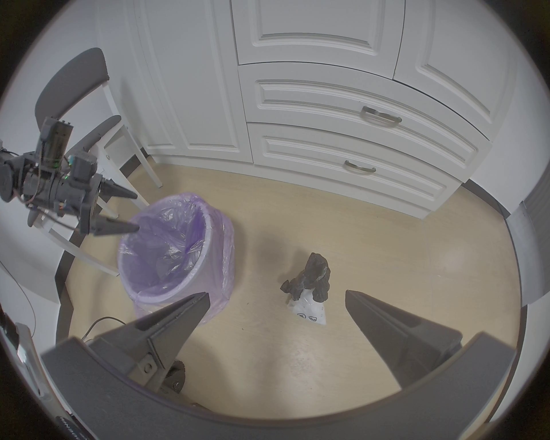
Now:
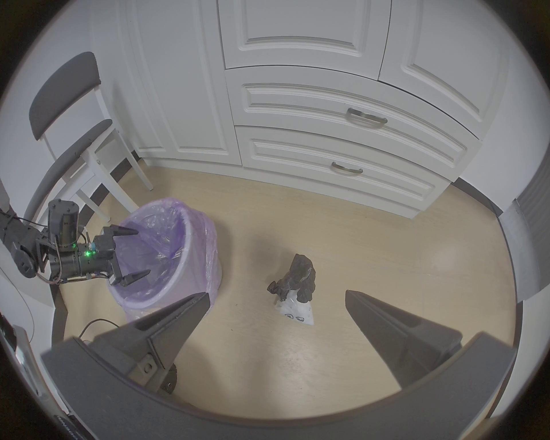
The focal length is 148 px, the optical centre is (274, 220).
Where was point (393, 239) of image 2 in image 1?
[404, 239]
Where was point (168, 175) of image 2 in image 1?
[178, 172]
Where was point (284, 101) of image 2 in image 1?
[298, 98]
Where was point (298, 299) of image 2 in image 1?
[314, 298]
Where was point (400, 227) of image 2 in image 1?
[410, 227]
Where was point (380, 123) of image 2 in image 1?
[394, 122]
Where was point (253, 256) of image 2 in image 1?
[265, 254]
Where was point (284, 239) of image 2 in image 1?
[296, 237]
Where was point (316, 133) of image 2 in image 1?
[330, 131]
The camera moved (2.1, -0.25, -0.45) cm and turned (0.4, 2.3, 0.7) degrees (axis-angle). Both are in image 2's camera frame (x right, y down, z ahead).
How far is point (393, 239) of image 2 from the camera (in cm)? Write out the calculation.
Same point in image 1: (404, 239)
Lens distortion: too large to triangulate
Estimated depth ≈ 49.1 cm
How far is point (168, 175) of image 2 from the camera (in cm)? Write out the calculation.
Same point in image 1: (178, 172)
Lens distortion: too large to triangulate
Estimated depth ≈ 72.2 cm
